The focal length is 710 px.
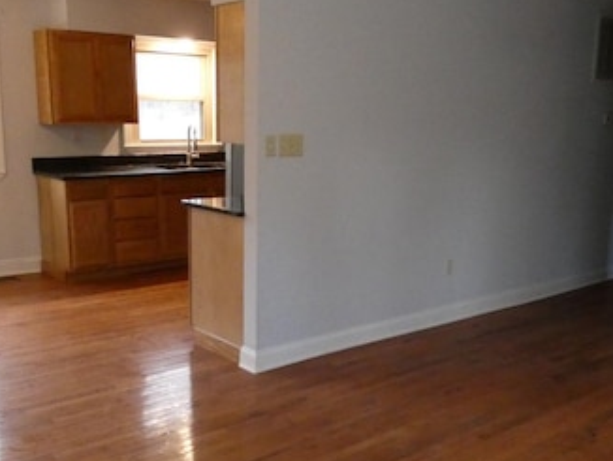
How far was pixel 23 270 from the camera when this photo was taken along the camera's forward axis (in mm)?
6170

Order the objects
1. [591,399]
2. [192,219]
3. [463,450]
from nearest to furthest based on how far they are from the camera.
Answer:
1. [463,450]
2. [591,399]
3. [192,219]

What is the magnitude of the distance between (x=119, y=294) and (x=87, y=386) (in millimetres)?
1933

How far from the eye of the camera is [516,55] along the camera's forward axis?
4.99 m

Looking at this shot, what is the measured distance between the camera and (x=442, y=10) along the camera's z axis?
176 inches

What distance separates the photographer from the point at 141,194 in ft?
20.0

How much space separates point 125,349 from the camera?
428cm

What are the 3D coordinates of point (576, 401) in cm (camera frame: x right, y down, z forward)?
(137, 87, 356)

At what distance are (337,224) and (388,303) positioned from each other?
2.36 feet

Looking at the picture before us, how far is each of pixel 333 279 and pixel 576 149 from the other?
8.41 feet

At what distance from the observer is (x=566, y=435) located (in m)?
3.17

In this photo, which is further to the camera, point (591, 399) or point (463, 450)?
point (591, 399)

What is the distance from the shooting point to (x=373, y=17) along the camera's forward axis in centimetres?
411

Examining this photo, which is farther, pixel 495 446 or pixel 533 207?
pixel 533 207

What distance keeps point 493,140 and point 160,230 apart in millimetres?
2931

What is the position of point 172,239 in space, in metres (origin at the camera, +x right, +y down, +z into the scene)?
(-1.18, 0.09, 6.31)

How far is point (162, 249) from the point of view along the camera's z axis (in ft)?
20.6

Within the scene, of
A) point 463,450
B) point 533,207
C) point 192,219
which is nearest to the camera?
point 463,450

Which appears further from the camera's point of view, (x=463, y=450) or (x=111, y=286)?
(x=111, y=286)

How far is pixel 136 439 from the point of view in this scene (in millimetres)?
3101

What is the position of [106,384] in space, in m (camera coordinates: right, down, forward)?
(-1.04, 0.81, 3.72)

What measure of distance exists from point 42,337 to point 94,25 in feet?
9.22

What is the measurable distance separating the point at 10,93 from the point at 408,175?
3434mm
